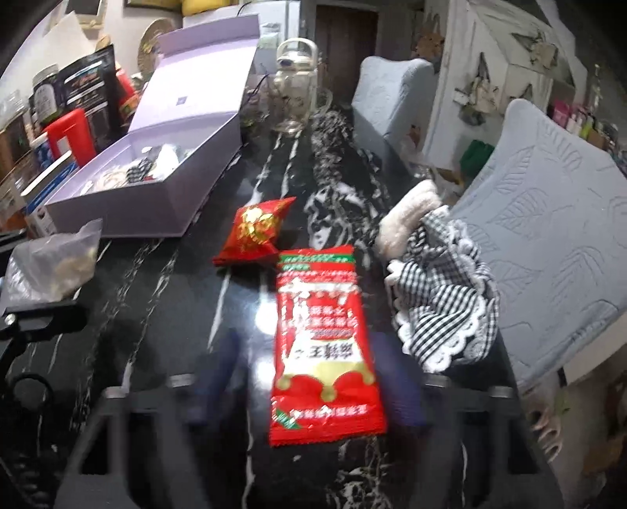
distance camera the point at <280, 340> 5.0 in.
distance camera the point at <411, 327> 5.2 in.
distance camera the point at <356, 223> 8.5 in.
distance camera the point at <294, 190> 9.7 in.
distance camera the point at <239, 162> 11.7 in.
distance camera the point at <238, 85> 11.5 in.
